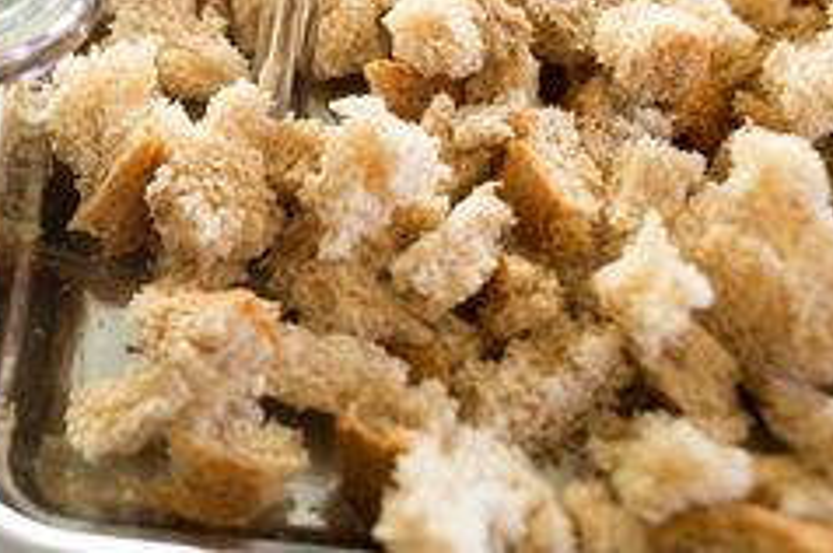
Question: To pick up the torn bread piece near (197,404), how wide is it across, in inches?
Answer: Roughly 1.3 inches

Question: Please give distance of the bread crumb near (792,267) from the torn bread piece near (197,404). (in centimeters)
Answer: Roughly 9.6 centimeters

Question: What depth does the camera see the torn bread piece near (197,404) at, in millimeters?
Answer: Roughly 438 millimeters

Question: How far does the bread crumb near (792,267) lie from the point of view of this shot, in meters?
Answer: Roughly 0.431 meters

